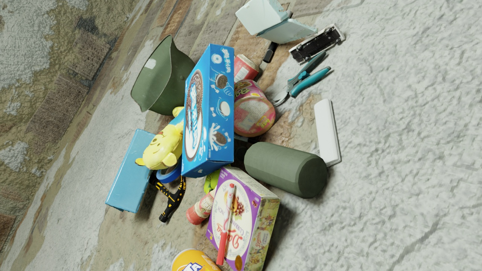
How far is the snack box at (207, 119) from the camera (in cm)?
73.0
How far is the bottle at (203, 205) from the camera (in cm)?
73.3
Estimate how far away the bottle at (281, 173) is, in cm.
61.3
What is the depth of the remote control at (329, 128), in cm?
58.9
